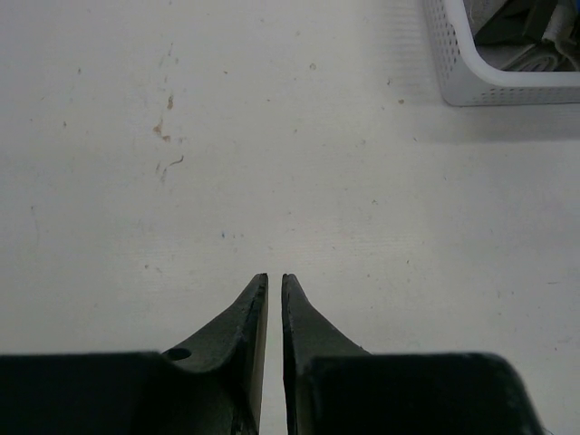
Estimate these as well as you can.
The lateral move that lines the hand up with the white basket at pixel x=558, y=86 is 242 millimetres right.
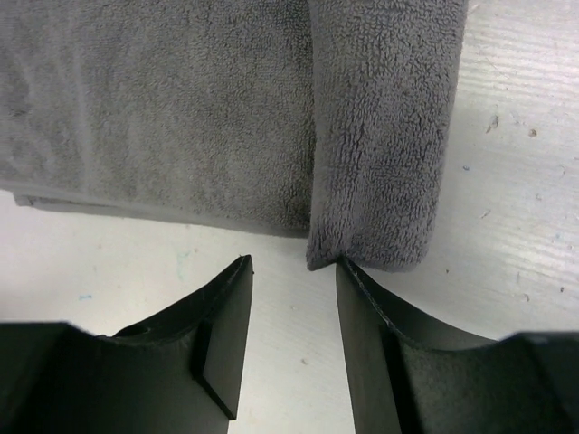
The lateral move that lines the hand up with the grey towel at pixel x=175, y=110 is 61 millimetres left.
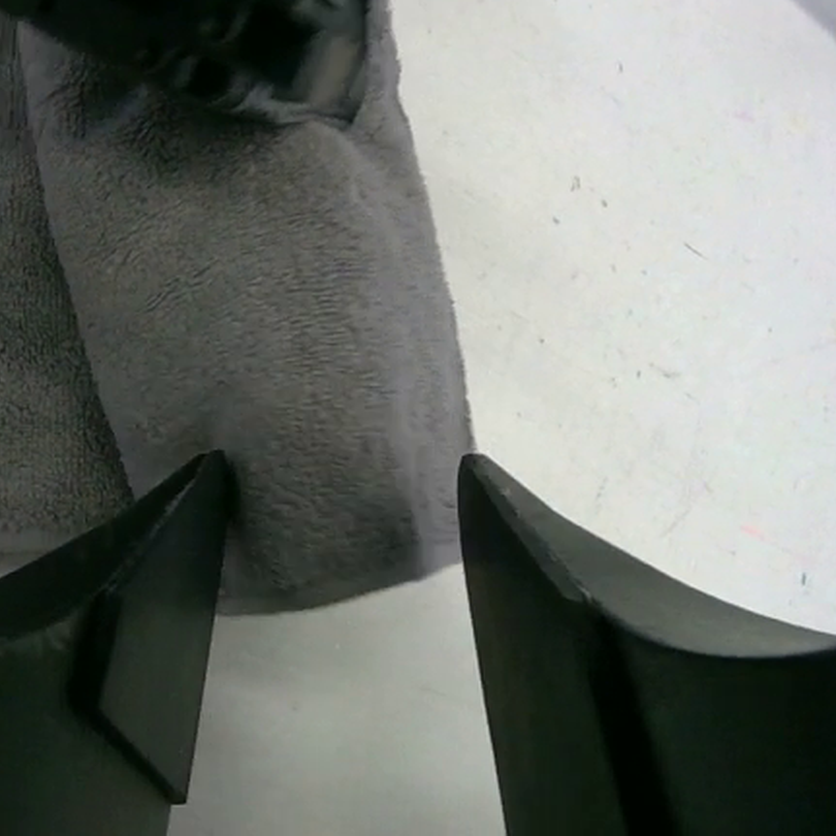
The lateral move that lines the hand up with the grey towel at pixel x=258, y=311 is 16 millimetres left.
